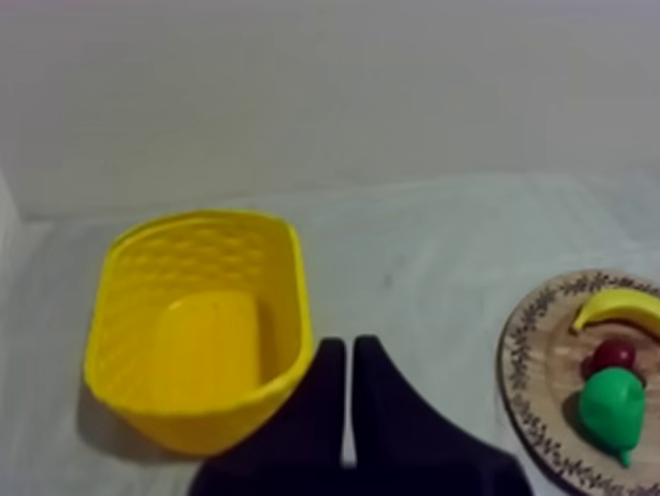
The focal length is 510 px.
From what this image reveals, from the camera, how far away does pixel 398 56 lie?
624mm

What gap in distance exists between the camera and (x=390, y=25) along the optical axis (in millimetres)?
597

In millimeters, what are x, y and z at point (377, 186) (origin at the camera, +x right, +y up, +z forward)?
(69, 89, 738)

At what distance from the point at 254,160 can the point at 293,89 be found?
114 millimetres

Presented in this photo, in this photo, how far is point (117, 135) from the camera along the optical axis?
0.626m

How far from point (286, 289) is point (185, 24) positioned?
34.2 cm

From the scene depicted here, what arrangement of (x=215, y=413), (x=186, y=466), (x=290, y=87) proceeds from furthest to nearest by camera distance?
(x=290, y=87)
(x=186, y=466)
(x=215, y=413)

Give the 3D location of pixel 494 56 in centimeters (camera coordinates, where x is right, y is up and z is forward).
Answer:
(22.6, 26.4, 64.1)

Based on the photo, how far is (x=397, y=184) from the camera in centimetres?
74.1

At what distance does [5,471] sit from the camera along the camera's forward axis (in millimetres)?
399

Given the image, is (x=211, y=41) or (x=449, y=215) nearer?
(x=211, y=41)

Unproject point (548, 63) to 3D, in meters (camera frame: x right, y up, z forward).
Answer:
(0.316, 0.267, 0.656)

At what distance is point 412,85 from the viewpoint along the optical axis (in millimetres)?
653

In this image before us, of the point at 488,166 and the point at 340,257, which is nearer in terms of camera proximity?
the point at 340,257

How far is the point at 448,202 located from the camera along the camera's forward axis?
0.712 meters

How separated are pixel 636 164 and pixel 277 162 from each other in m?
0.641

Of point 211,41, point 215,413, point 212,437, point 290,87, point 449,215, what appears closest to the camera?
point 215,413

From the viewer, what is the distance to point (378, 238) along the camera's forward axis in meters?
0.657

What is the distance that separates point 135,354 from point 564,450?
432 mm

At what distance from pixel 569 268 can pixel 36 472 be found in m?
0.668

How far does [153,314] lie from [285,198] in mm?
262

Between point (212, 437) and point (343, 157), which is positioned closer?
point (212, 437)

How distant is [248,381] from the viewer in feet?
1.634
